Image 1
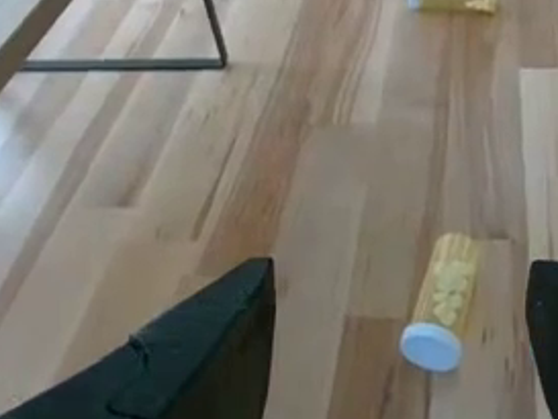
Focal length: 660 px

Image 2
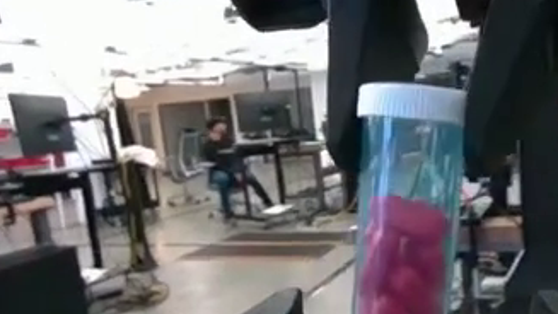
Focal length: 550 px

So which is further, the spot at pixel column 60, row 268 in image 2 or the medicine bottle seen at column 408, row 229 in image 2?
Looks like the spot at pixel column 60, row 268 in image 2.

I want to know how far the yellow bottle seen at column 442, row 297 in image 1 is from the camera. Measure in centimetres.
Around 30.7 cm.

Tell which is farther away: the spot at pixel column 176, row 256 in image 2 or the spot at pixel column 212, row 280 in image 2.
I think the spot at pixel column 176, row 256 in image 2.

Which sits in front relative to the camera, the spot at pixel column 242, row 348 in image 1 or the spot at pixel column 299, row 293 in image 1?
Looks like the spot at pixel column 242, row 348 in image 1.

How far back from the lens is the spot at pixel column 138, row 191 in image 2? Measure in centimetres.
About 446.1 cm from the camera.

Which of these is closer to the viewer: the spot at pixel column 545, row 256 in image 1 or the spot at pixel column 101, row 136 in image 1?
The spot at pixel column 545, row 256 in image 1, I think.

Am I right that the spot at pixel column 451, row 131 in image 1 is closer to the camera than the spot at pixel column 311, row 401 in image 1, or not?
no

